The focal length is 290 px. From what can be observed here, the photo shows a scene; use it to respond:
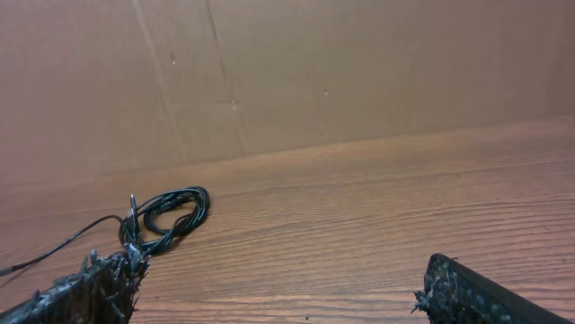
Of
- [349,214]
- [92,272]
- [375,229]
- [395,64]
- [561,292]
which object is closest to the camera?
[92,272]

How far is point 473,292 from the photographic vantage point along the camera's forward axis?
0.07 meters

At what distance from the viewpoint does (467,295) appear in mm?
75

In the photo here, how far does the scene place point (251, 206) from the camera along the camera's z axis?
0.46 metres

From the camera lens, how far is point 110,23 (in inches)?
22.07

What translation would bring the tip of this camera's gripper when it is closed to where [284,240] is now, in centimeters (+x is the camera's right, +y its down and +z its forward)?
(-0.1, 6.9, 28.3)

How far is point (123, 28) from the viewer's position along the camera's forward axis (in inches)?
22.14

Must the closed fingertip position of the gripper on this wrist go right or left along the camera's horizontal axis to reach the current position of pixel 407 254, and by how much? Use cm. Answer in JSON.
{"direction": "right", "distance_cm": 13.5}

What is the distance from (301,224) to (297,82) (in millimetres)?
300

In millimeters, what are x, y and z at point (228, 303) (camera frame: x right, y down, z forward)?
(-59, 151, 306)

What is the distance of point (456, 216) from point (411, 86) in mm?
293

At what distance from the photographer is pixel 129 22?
55.7 centimetres

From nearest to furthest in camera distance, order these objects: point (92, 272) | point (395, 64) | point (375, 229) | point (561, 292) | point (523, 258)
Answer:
point (92, 272) < point (561, 292) < point (523, 258) < point (375, 229) < point (395, 64)

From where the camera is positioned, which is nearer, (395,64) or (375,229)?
(375,229)

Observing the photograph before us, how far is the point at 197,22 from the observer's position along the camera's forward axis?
547 mm

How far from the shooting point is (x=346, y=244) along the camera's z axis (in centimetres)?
35.1

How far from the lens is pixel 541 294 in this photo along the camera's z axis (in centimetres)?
25.3

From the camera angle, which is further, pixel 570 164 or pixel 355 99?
pixel 355 99

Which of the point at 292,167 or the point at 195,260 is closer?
the point at 195,260

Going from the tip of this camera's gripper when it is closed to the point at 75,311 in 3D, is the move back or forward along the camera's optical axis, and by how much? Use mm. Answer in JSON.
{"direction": "back", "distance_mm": 28}

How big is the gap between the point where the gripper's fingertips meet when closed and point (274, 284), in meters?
0.24

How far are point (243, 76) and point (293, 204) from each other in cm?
28.9

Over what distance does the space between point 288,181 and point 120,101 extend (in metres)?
0.41

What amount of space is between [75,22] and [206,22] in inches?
10.40

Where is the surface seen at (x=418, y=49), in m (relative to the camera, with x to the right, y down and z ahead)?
(0.244, -0.203, 0.530)

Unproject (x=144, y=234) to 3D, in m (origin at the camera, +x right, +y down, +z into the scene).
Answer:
(-0.216, 0.113, 0.445)

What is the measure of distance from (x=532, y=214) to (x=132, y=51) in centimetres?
70.2
